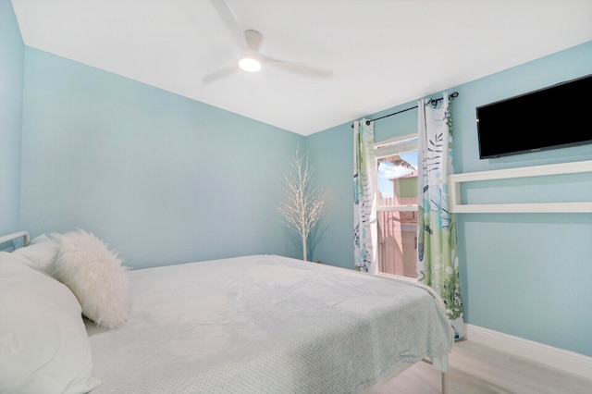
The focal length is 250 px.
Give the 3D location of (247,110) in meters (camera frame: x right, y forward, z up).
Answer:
(-0.61, 3.22, 1.09)

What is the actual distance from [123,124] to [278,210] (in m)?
2.04

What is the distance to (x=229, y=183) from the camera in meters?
3.16

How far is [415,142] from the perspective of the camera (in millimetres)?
2836

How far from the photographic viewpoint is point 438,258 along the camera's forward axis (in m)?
2.42

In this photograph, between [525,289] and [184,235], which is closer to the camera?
[525,289]

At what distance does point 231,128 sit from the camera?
3.22 m

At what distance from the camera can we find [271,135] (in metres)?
3.62

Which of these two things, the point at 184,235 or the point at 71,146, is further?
the point at 184,235

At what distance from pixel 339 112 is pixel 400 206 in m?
1.38

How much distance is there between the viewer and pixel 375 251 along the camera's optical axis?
3.09m

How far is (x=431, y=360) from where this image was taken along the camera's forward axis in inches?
54.7

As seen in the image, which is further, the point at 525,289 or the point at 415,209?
the point at 415,209

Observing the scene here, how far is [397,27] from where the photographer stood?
1799 millimetres

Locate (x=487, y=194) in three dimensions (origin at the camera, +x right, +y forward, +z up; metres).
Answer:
(1.70, 2.26, 0.02)

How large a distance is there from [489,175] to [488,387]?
5.16ft

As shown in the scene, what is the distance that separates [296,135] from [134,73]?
216cm

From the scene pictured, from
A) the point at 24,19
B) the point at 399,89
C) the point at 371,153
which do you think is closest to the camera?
the point at 24,19

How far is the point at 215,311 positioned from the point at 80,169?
1978mm

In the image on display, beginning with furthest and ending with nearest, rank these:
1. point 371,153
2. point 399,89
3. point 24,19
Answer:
point 371,153
point 399,89
point 24,19

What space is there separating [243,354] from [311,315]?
38cm

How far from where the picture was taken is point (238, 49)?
217 centimetres

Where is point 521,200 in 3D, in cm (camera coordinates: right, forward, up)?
(184, 208, -3)
